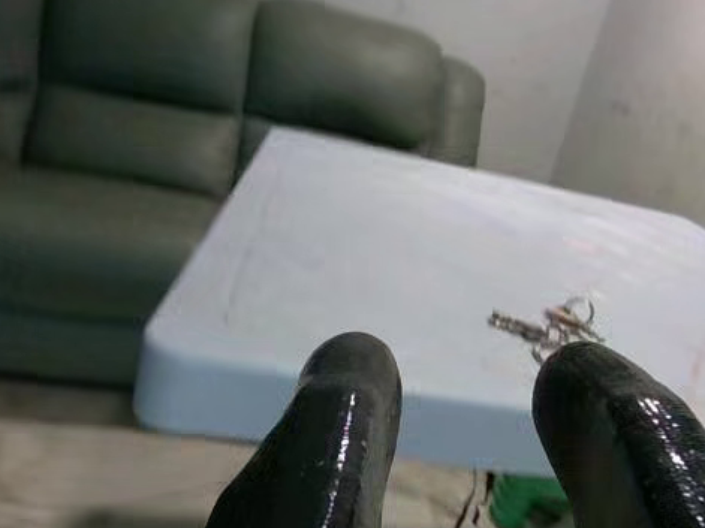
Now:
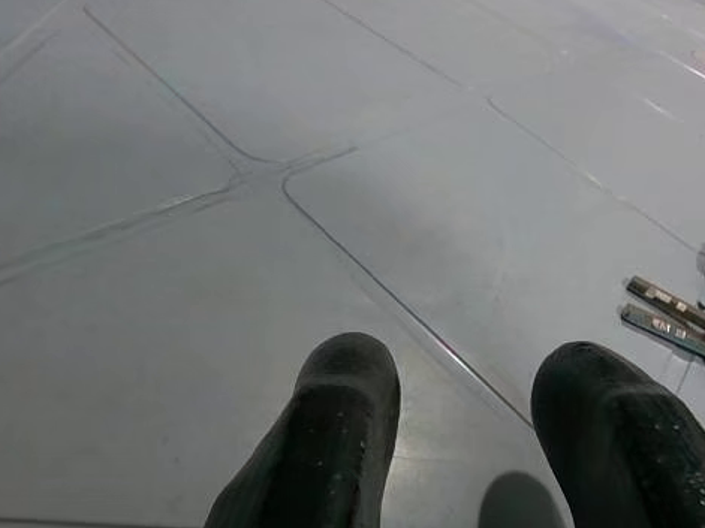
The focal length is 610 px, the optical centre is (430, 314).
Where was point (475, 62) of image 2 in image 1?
[429, 245]
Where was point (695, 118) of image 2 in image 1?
[548, 267]
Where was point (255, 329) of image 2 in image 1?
[357, 316]
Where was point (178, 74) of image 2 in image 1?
[306, 251]
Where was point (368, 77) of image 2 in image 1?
[380, 251]
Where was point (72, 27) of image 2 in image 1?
[261, 236]
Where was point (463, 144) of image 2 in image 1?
[424, 274]
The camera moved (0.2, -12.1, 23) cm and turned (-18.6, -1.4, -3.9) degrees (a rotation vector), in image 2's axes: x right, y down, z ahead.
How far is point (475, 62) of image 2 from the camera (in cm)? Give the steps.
Same point in image 1: (429, 245)
Lens distortion: small
With the camera's turn undone = (429, 245) rotated by (18.6, 1.4, 3.9) degrees = (457, 30)
Parallax in y = 30 − 62 = -32 px
Pixels from centre = 30 − 314 = -284 px
Depth = (focal length × move down − pixels from centre × move ahead) / parallax = (610 × (-12.1) − (-284) × 23) / (-32) = (-7381 − (-6532)) / (-32) = -849 / (-32) = 26.5 cm
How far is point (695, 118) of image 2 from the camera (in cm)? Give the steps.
Same point in image 1: (548, 267)
Lens distortion: small
With the camera's turn undone = (548, 267) rotated by (18.6, 1.4, 3.9) degrees = (584, 64)
Parallax in x = 584 − 695 = -111 px
Pixels from centre = 584 − 430 = 154 px
Depth = (focal length × move right − pixels from centre × move ahead) / parallax = (610 × 0.2 − 154 × 23) / (-111) = (122 − 3542) / (-111) = -3420 / (-111) = 30.8 cm
